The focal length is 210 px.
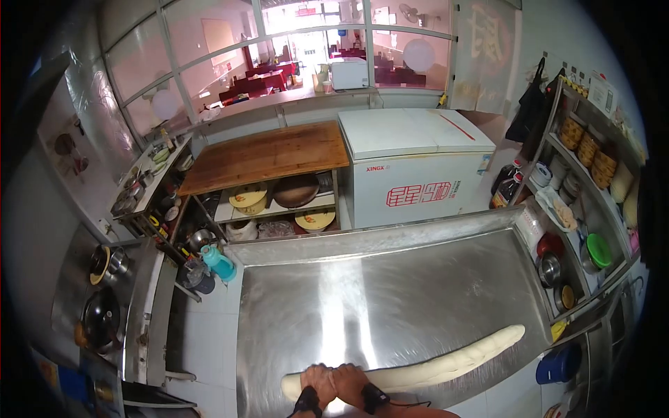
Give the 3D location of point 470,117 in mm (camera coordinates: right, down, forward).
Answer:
(1534, -1036, 1738)

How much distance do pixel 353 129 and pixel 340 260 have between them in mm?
883

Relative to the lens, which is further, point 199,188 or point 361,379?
point 199,188

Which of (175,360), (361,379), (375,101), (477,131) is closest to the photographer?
(361,379)

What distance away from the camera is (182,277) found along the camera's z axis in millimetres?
1318

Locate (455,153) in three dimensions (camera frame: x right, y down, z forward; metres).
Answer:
(0.838, -0.399, 1.176)

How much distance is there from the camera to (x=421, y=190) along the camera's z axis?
4.602 ft

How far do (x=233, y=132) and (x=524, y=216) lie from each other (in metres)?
2.65

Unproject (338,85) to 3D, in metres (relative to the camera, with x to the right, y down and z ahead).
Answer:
(0.081, -0.941, 1.359)

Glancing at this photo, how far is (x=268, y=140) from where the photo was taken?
1513 mm

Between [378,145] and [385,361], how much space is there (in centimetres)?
106.7

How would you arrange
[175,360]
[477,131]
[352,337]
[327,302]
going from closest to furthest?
[352,337]
[327,302]
[175,360]
[477,131]

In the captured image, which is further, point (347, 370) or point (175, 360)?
point (175, 360)

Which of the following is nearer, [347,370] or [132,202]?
[347,370]

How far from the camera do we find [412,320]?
22.63 inches

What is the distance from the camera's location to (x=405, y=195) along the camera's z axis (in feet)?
4.67

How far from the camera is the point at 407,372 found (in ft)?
1.44

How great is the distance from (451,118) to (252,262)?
66.23 inches

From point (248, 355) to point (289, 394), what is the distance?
20.8cm

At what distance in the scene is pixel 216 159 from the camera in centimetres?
142.7

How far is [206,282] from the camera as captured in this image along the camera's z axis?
1426mm

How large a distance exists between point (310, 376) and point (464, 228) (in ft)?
2.35

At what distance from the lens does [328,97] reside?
4.725 ft
